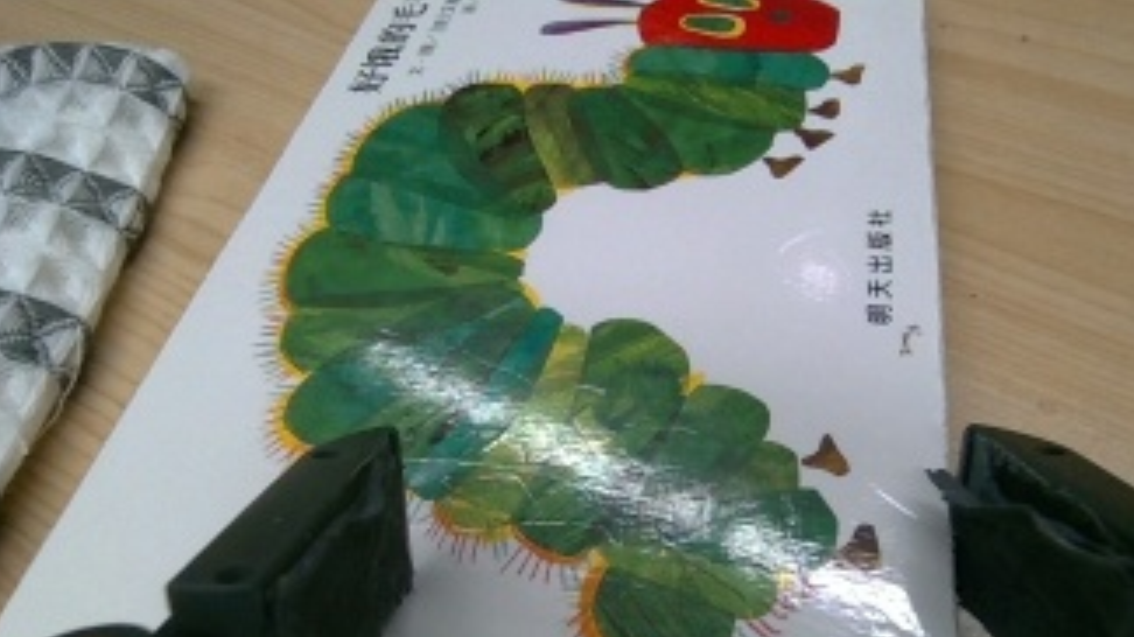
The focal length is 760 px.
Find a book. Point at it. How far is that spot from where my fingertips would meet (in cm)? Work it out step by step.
Where the fingertips would meet: at (675, 460), depth ≈ 11.2 cm
Book: at (575, 264), depth ≈ 12.7 cm
Ahead = object depth - fingertip depth = 12.7 - 11.2 = 1.5 cm
Right of the fingertips ≈ -1.5 cm
Down from the fingertips ≈ -3.2 cm
Total distance = √(ahead² + right² + down²) = √(1.5² + (-1.5)² + (-3.2)²) = 3.8 cm
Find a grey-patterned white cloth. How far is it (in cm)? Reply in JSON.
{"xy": [26, 131], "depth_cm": 17.1}
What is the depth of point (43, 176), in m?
0.16
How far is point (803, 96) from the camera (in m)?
0.15
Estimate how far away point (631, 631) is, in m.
0.09
